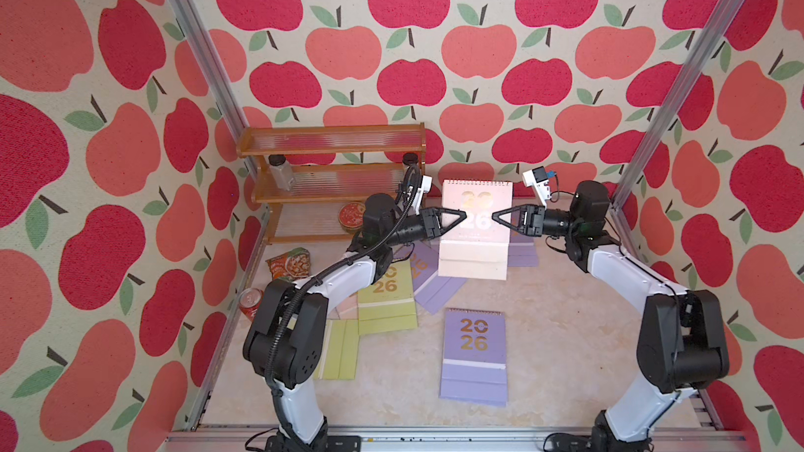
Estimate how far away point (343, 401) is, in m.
0.829
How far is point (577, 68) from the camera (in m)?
0.946
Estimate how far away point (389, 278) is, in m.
1.006
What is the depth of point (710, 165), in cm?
85.5
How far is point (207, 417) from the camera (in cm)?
81.1
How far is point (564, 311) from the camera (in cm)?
96.8
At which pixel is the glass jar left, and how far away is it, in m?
(281, 169), 0.984 m
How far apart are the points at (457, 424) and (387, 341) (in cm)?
25.3
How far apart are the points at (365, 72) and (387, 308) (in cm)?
62.5
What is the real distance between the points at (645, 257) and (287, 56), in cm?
117.3
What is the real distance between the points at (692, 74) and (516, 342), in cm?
80.8
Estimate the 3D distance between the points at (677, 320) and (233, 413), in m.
0.886
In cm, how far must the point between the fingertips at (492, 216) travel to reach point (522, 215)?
6.4
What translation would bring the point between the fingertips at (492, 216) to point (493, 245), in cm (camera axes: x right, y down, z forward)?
0.2, 6.4, -0.3
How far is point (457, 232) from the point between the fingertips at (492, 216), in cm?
8.7
